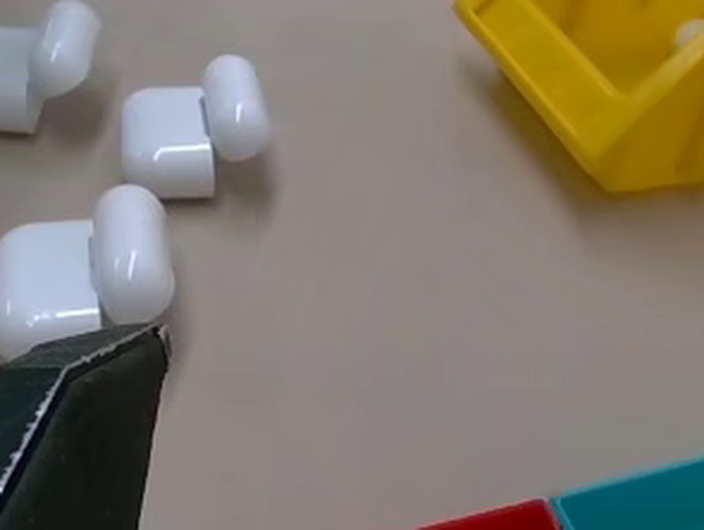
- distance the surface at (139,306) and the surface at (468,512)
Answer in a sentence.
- The Euclidean distance from the surface at (139,306) to the surface at (468,512) measures 10.4 centimeters.
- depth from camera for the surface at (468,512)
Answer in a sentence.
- Along the camera's viewing axis, the surface at (468,512) is 24.1 centimeters out.
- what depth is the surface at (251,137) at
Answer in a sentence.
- In camera coordinates, the surface at (251,137) has a depth of 31.4 centimeters.
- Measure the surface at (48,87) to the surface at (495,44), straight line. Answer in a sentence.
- The straight-line distance between the surface at (48,87) and the surface at (495,44) is 16.9 centimeters.
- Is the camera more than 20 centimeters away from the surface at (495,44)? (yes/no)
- Yes.
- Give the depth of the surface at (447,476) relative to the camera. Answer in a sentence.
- The picture puts the surface at (447,476) at a depth of 25.0 centimeters.
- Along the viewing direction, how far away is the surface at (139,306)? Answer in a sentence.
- Looking through the camera, the surface at (139,306) is about 25.8 centimeters away.
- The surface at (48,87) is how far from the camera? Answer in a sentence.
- The distance from the camera to the surface at (48,87) is 32.7 centimeters.
